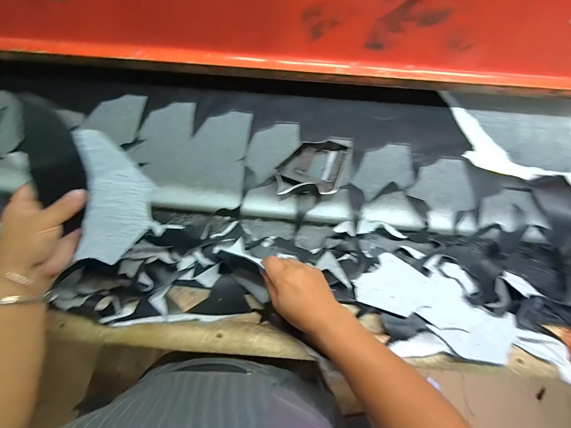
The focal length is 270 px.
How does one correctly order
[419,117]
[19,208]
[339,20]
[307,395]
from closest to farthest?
[19,208], [307,395], [339,20], [419,117]

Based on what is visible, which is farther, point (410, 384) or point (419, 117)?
point (419, 117)

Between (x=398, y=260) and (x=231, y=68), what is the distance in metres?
0.48

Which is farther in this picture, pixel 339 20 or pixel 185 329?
pixel 339 20

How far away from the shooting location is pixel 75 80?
546 millimetres

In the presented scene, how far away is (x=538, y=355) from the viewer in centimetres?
38.7

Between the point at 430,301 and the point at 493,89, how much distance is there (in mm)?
420

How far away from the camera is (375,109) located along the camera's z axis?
0.56 m

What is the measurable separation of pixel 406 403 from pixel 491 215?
362mm

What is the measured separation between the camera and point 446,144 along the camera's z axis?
1.771ft

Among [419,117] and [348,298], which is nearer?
[348,298]

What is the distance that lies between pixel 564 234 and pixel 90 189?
751mm

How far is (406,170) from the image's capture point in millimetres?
505

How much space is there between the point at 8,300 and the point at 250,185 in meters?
0.34

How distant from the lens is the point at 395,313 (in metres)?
0.42

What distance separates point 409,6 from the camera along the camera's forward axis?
0.41 metres

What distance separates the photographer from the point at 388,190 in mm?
497

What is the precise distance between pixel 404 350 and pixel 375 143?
1.212ft

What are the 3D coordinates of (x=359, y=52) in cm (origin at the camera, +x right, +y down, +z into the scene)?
(13.3, -29.2, 48.2)

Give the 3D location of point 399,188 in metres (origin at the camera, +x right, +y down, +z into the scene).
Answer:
(0.213, -0.048, 0.496)

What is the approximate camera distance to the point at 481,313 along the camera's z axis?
42.4 centimetres

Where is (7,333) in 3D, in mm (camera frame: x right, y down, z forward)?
(-292, 126, 280)

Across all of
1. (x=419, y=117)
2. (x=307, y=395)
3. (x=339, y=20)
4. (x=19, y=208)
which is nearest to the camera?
(x=19, y=208)
